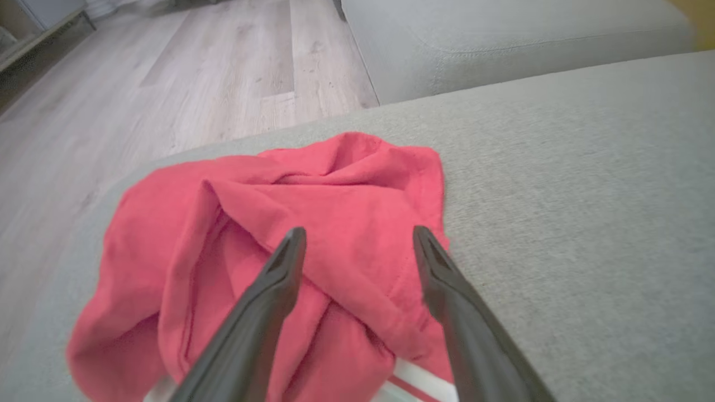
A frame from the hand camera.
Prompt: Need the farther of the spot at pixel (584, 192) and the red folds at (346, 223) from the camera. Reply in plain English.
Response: In terms of distance to the camera, between the spot at pixel (584, 192) and the red folds at (346, 223) the larger belongs to the spot at pixel (584, 192).

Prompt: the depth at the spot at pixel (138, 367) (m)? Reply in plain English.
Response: The depth of the spot at pixel (138, 367) is 0.109m.

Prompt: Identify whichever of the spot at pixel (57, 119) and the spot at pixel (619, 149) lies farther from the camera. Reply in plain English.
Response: Depth comparison of the spot at pixel (57, 119) and the spot at pixel (619, 149): the farther is the spot at pixel (57, 119).

